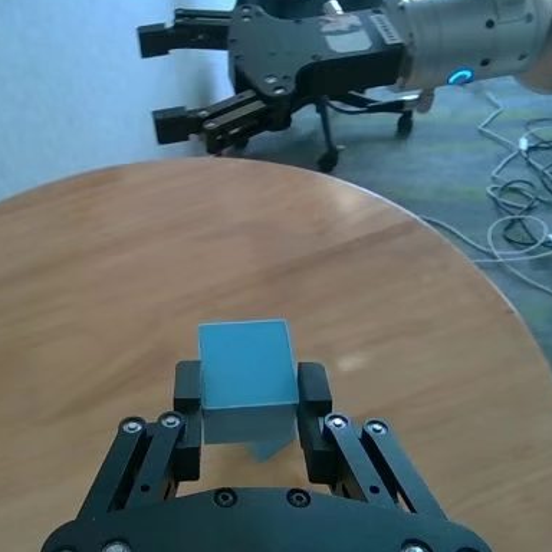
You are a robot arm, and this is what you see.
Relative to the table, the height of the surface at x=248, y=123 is 7.0 inches.
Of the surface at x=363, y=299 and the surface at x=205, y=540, the surface at x=205, y=540 is higher.
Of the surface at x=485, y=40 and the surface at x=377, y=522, the surface at x=377, y=522 is higher.
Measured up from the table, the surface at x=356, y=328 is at 0.0 inches.
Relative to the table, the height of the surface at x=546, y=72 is 5.9 inches.
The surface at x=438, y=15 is 7.9 inches above the table.
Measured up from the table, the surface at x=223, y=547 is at 8.6 inches.
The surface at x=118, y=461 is 7.9 inches above the table.
